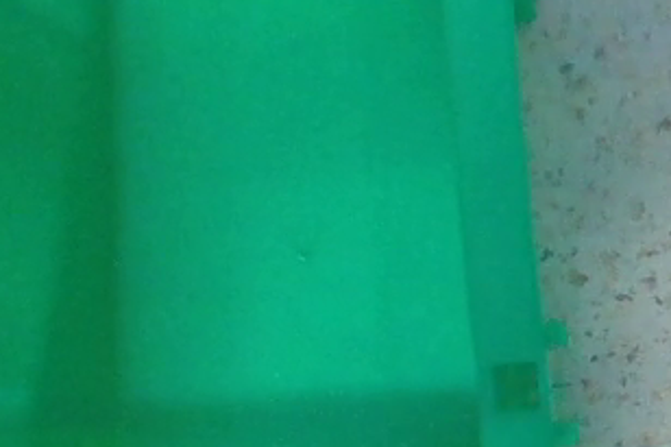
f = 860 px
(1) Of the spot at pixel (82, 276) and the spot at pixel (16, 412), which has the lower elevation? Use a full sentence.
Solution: The one that's lower is the spot at pixel (82, 276).
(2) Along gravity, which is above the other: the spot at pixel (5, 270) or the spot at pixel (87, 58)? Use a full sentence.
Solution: The one that's higher is the spot at pixel (5, 270).
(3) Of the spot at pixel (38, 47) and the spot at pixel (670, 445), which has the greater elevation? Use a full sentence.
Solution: The one that's higher is the spot at pixel (38, 47).
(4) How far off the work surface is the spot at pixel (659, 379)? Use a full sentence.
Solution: Relative to the work surface, the height of the spot at pixel (659, 379) is 0.000 m.
